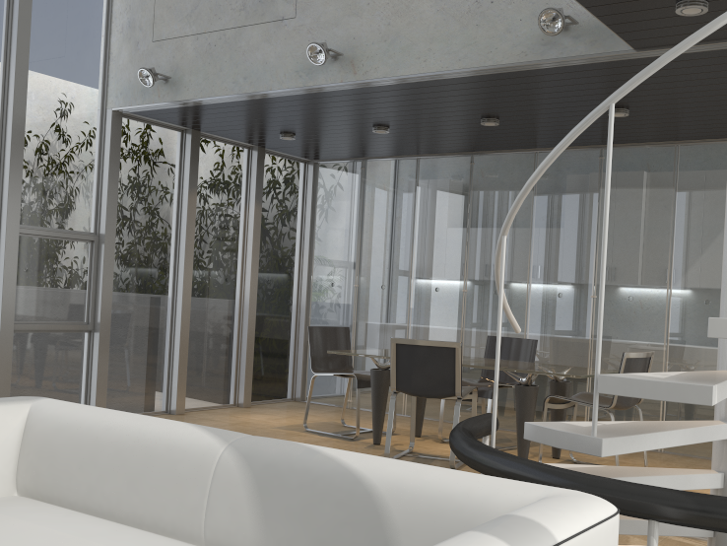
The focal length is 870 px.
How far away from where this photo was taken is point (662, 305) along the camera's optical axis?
24.7ft

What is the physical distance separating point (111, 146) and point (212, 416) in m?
2.64

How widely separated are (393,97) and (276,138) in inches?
91.0

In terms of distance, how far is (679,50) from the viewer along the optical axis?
103 inches

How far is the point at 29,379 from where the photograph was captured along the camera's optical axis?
715 centimetres

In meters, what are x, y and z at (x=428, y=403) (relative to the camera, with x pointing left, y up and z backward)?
(-0.66, -1.33, -8.81)

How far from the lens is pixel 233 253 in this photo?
9.01 metres

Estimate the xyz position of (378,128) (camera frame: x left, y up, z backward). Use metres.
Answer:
(-0.13, 1.25, -7.63)

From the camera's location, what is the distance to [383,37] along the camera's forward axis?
5988 millimetres

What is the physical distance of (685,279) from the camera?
7.41 meters

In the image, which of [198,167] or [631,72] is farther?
[198,167]

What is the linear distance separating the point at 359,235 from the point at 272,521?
6844mm

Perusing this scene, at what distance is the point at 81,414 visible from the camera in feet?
11.0

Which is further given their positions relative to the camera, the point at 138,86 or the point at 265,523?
the point at 138,86

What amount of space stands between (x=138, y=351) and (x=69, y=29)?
283cm

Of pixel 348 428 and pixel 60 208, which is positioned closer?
pixel 60 208

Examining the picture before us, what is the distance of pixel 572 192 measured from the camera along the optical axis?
8033mm

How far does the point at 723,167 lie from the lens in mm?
7257

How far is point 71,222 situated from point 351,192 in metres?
3.13

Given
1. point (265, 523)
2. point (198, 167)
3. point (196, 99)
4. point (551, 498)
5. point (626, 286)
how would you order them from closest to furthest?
point (551, 498) < point (265, 523) < point (196, 99) < point (626, 286) < point (198, 167)

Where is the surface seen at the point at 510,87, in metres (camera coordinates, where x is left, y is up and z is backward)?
(-1.01, 1.27, -5.98)

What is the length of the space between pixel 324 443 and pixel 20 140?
3365mm

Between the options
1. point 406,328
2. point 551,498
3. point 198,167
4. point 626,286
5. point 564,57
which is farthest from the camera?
point 406,328
